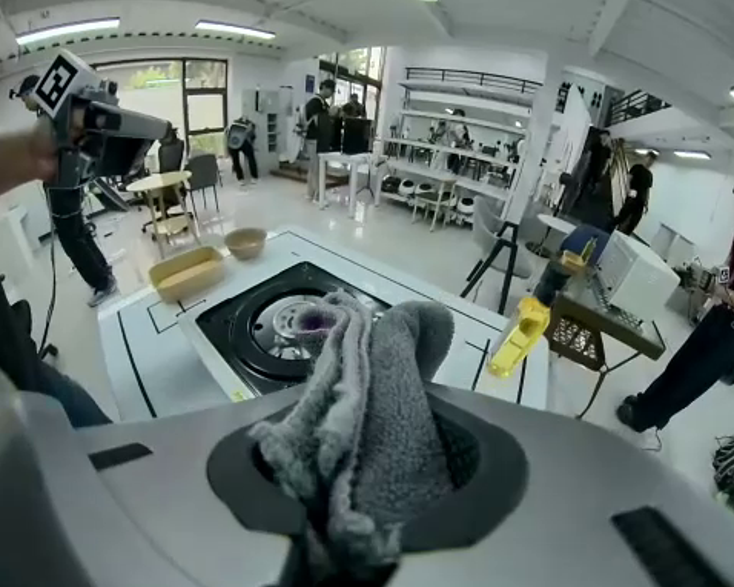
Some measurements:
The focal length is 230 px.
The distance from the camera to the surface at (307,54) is 10.6 feet.
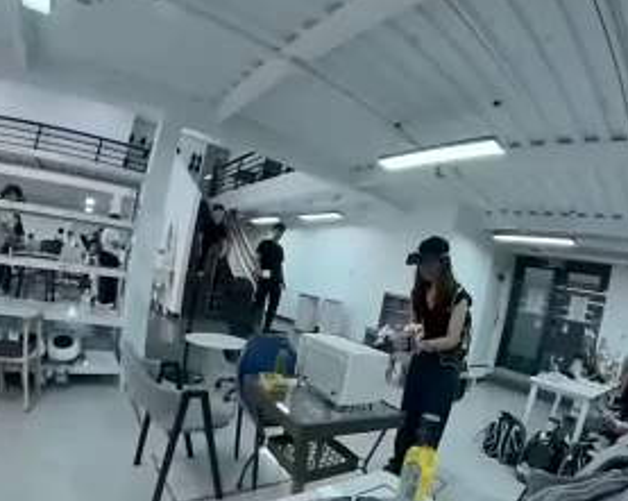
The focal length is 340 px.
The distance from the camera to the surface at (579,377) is 10.3 feet.
